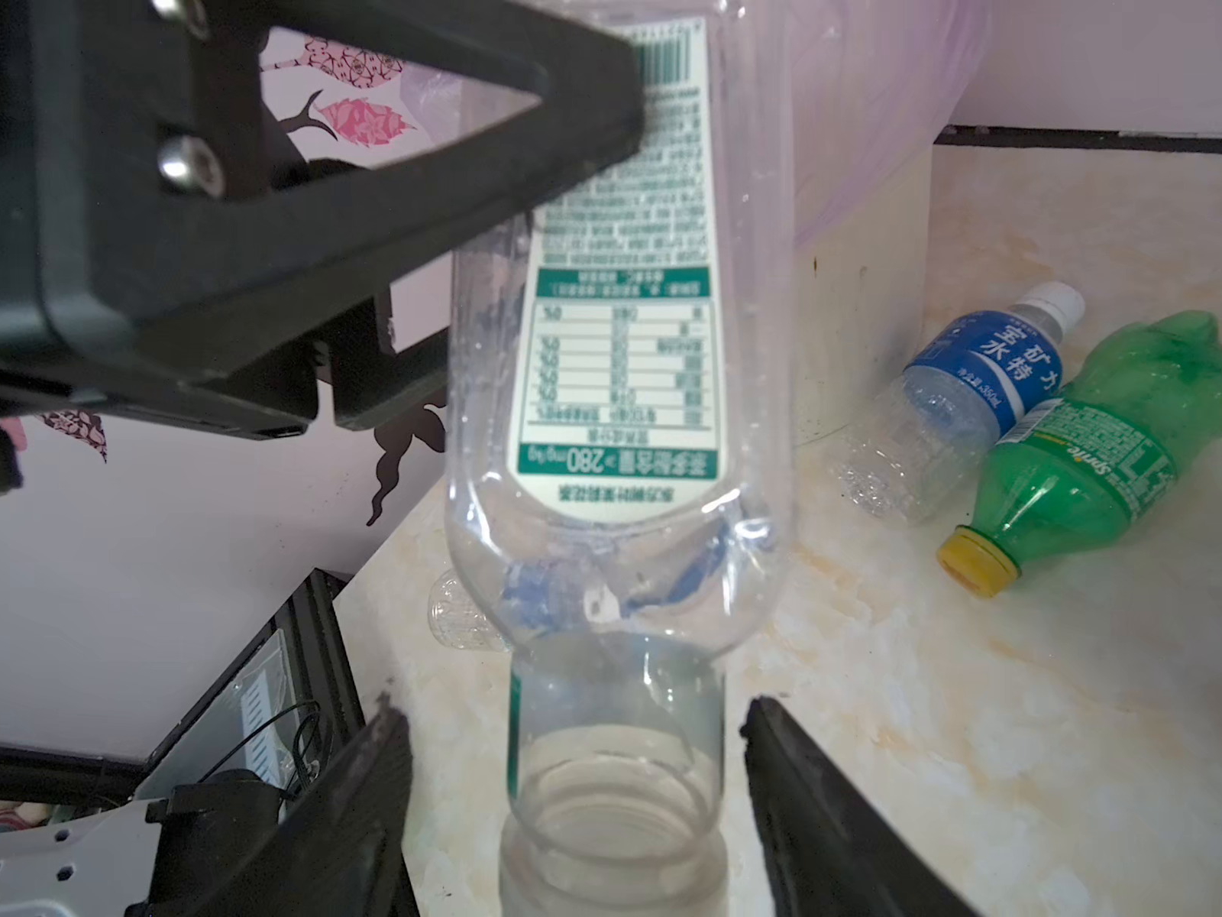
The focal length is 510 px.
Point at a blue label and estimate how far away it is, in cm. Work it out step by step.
Location: (990, 348)
Edge pixels: (974, 390), (1025, 322)
Span in pixels = sqrt((1025 - 974)^2 + (390 - 322)^2) = 85 px
Actual span: about 4.5 cm
Distance = focal length * actual span / span in pixels = 510 * 4.5 / 85 = 27.0 cm
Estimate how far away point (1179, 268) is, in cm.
31.2
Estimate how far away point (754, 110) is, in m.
0.085
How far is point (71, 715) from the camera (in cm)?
54.1
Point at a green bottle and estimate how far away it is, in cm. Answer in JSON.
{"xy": [1164, 390], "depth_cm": 23.9}
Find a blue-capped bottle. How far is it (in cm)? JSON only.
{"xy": [960, 390], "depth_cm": 28.5}
